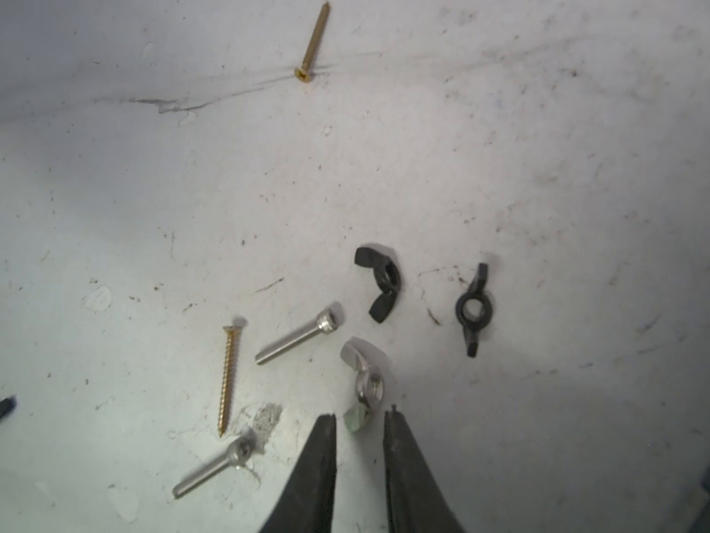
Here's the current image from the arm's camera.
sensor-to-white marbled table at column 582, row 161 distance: 10.4 cm
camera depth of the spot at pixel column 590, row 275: 9.8 cm
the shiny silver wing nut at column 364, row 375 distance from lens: 10.9 cm
